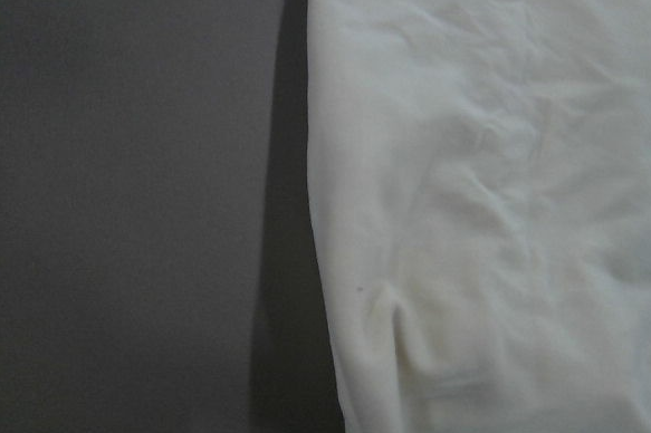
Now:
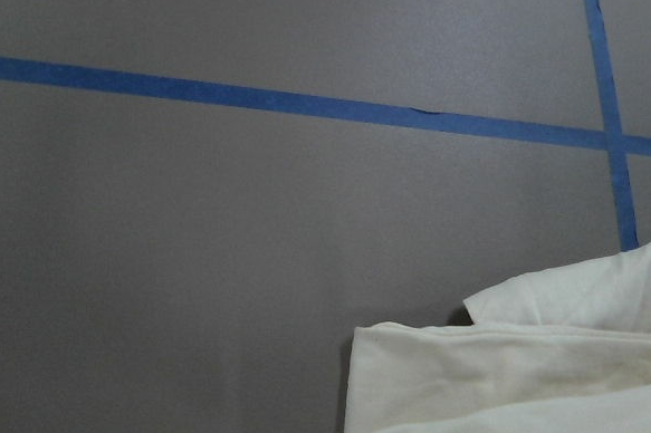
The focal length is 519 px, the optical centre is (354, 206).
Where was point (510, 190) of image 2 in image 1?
out of view
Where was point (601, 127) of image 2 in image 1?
out of view
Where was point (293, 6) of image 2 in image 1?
out of view
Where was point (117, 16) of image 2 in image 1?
out of view
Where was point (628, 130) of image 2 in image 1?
out of view
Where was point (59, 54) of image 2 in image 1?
out of view
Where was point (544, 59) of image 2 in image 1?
out of view
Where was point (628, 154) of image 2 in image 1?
out of view
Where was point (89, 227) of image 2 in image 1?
out of view
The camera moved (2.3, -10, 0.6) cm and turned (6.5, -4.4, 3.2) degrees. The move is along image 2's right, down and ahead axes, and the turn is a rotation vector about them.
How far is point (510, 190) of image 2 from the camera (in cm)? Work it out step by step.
In image 1: out of view, so can't triangulate
Depth: about 23.0 cm
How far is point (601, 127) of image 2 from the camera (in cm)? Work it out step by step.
In image 1: out of view, so can't triangulate
Depth: about 25.1 cm
